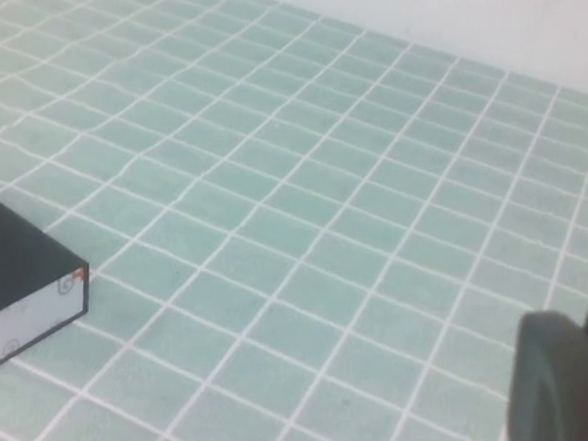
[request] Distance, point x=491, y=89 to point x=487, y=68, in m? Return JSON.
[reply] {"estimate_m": 0.042}
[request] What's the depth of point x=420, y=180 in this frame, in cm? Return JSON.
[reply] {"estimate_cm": 61.9}
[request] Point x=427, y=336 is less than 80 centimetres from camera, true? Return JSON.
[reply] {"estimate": true}
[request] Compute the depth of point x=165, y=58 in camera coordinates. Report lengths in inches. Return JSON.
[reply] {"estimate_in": 27.9}
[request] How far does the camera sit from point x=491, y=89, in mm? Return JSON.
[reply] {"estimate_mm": 755}
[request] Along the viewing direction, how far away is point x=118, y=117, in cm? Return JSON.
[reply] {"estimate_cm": 62.2}
